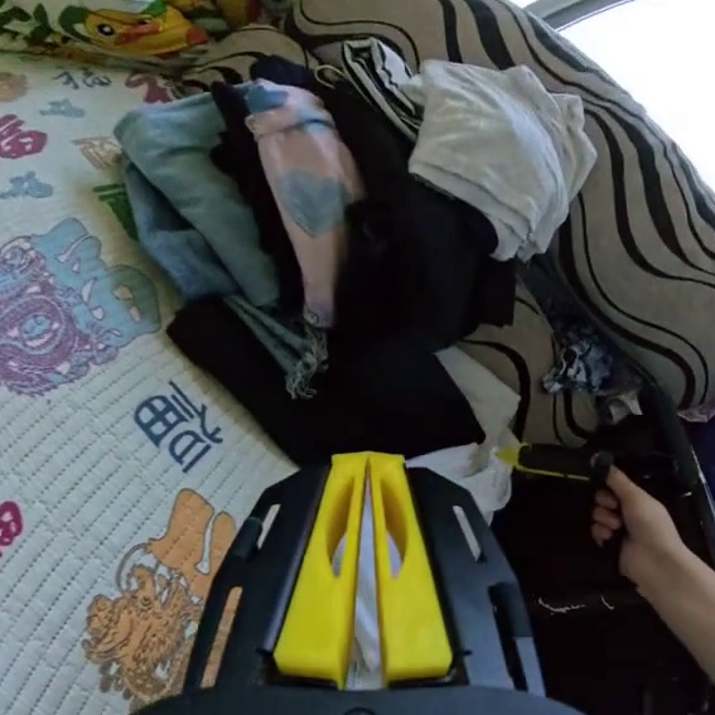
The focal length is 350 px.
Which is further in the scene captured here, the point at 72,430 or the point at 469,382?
the point at 469,382

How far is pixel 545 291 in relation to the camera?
55.2cm

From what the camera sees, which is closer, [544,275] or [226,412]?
[226,412]

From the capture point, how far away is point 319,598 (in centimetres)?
6.3

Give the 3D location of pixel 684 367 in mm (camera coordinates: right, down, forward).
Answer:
(530, -21, 436)

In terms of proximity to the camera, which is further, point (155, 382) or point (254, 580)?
point (155, 382)

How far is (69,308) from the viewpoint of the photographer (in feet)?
0.821

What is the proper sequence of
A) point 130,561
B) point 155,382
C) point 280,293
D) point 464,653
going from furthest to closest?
point 280,293 → point 155,382 → point 130,561 → point 464,653

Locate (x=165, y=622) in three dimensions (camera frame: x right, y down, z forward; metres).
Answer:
(-0.141, 0.176, 0.180)

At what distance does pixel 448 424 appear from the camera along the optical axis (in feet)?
1.481

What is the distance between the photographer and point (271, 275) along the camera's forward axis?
1.115 ft

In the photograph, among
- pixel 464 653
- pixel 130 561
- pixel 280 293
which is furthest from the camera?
pixel 280 293

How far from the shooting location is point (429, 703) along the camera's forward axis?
36 millimetres

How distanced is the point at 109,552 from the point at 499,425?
536 millimetres

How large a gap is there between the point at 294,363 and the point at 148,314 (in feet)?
0.491

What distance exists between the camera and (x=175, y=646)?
0.174 meters

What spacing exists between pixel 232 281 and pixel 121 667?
0.340 meters

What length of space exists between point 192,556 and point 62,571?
0.323 ft

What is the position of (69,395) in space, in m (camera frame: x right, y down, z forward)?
(-0.219, 0.015, 0.220)

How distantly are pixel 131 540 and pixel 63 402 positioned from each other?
11.6 centimetres

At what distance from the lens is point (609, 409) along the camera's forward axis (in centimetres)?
57.1

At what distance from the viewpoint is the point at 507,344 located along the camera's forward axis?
542 millimetres

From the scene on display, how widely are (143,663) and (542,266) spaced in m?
0.700
